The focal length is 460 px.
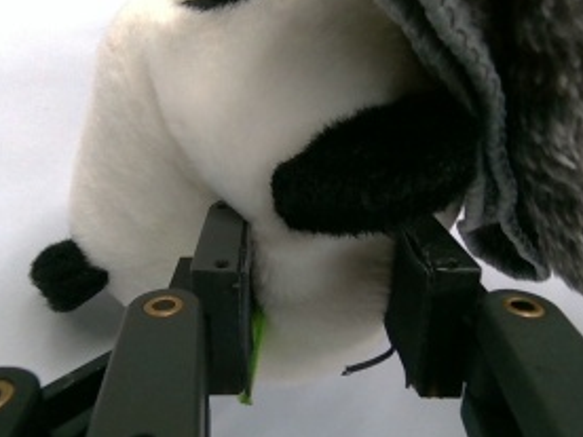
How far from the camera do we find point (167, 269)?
12.6 centimetres

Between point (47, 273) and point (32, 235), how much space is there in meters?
0.038

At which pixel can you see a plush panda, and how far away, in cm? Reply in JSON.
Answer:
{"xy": [229, 115], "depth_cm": 10.0}

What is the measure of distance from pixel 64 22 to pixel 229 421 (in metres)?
0.217

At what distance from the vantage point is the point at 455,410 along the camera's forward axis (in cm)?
21.5

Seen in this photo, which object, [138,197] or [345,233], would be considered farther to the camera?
[138,197]

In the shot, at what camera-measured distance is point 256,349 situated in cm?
10.1

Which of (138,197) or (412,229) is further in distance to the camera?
(138,197)

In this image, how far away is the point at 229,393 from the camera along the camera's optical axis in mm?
83

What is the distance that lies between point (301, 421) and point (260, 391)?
19 millimetres

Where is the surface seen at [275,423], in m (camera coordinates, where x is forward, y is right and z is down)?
(0.168, -0.006, 0.075)

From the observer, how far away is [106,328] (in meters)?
0.158

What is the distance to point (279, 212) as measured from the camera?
85mm

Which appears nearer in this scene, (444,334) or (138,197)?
(444,334)

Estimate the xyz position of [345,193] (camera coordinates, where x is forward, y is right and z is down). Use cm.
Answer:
(9.2, 1.1, -0.5)

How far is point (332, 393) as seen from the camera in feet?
0.616

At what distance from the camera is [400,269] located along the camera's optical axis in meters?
0.090

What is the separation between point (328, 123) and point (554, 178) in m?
0.045
